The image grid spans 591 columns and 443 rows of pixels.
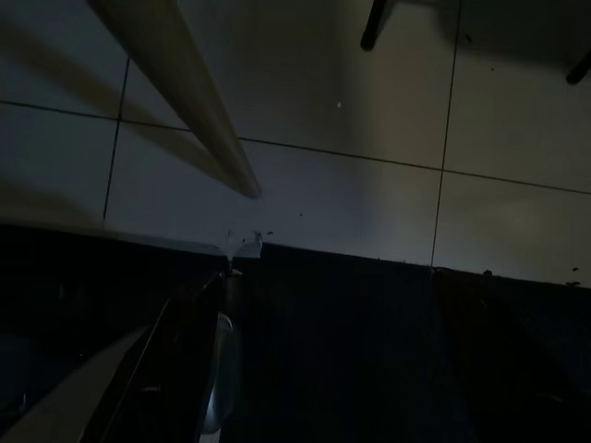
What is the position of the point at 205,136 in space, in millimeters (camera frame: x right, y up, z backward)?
(-91, 82, -381)

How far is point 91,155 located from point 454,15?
0.72 metres

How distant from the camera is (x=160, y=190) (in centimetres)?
65.0

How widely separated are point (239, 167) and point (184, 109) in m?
0.18

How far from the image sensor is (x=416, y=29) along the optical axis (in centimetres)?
71.8

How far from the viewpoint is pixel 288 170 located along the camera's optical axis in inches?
26.55

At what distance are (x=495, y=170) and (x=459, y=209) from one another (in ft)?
0.36

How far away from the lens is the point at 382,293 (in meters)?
0.68

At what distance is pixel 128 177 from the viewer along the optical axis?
25.52 inches

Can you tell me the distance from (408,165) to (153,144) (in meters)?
0.46

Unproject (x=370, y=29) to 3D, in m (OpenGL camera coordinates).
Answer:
(0.133, 0.334, -0.669)

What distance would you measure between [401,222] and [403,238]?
2.9cm

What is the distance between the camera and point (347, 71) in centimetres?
69.9

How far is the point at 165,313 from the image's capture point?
8.5cm

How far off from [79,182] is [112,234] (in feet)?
0.35

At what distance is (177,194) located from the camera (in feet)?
2.14

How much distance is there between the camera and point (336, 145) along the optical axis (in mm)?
688

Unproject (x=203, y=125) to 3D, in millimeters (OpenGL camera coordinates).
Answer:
(-87, 88, -357)
